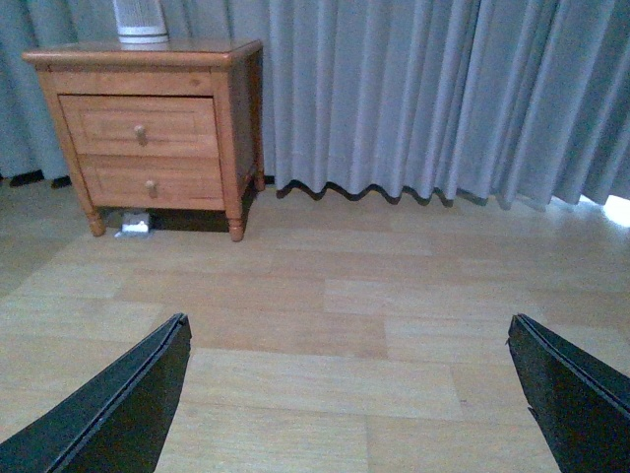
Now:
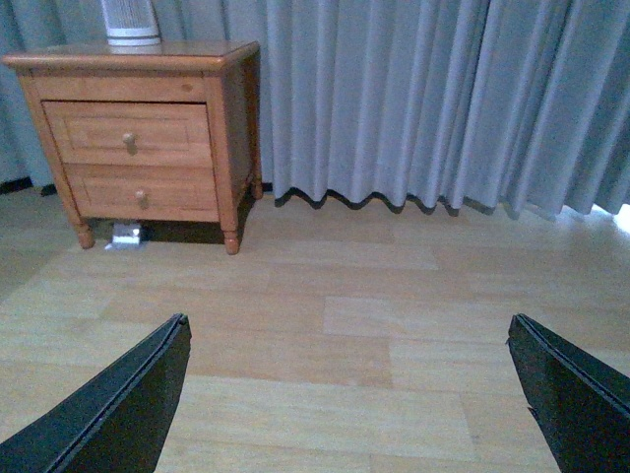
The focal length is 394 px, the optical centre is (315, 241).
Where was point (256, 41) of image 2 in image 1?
[259, 39]
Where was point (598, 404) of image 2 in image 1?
on the gripper
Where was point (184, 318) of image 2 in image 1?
on the gripper
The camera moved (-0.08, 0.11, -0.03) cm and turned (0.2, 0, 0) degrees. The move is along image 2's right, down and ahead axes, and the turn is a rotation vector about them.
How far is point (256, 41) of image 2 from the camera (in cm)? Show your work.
In image 1: (259, 39)
Lens distortion: small
Corrected for the turn = (259, 39) rotated by (-0.2, 0, 0) degrees = (259, 41)
Parallax in x = 259 − 256 = 3 px, too small to triangulate
Estimated depth ≈ 101.7 cm
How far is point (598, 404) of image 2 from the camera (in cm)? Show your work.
In image 1: it moves with the camera, so can't triangulate
Estimated depth ≈ 7.3 cm
